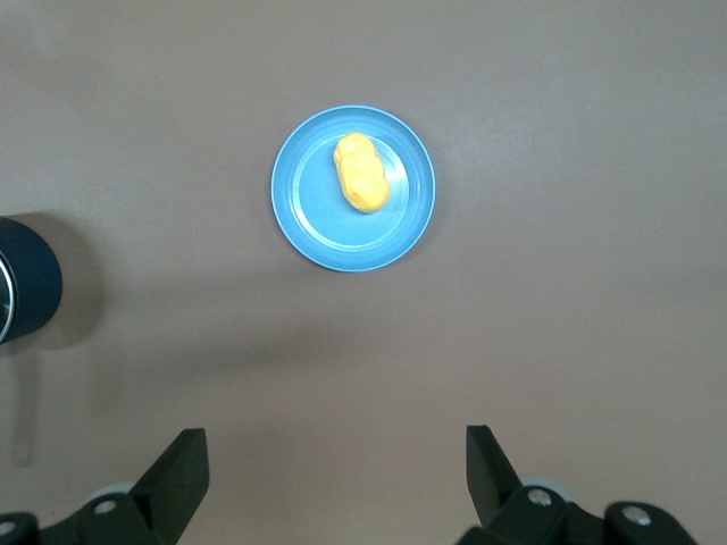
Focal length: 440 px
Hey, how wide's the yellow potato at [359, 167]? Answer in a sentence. Width-wise, the yellow potato at [359, 167] comes in at 2.1 in.
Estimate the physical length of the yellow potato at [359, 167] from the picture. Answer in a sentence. The maximum extent of the yellow potato at [359, 167] is roughly 3.7 in.
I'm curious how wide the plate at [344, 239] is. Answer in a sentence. Side to side, the width of the plate at [344, 239] is about 7.8 in.
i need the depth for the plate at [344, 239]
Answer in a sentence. The camera's distance to the plate at [344, 239] comes out to 21.7 in.
